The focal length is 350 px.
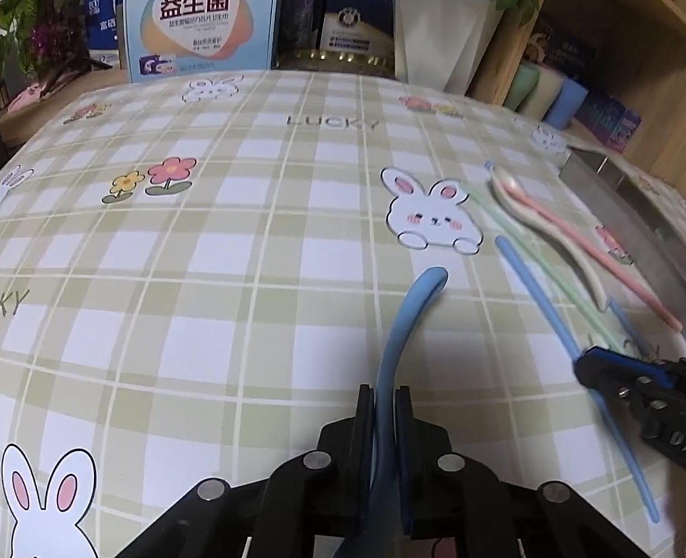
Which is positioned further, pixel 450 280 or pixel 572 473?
pixel 450 280

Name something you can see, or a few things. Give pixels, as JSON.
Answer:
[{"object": "blue spoon", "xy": [410, 320]}]

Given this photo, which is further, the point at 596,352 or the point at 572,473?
the point at 596,352

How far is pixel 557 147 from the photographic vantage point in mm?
396

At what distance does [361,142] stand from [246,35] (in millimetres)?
353

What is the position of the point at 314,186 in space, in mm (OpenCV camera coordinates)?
(-22, -67, 244)

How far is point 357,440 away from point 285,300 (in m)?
0.10

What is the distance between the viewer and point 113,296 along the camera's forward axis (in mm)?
166

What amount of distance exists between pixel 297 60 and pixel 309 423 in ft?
2.05

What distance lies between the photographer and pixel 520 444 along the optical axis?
0.14 m

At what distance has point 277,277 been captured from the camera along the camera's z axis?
0.19 meters

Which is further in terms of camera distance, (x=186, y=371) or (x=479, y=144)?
(x=479, y=144)

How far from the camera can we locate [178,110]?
1.051 ft

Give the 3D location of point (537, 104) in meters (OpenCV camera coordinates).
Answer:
(0.337, -0.325, 0.491)

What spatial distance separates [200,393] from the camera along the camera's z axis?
5.53 inches

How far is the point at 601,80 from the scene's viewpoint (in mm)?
594

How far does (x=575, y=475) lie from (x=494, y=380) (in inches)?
2.80

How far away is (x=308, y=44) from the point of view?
1.921 ft
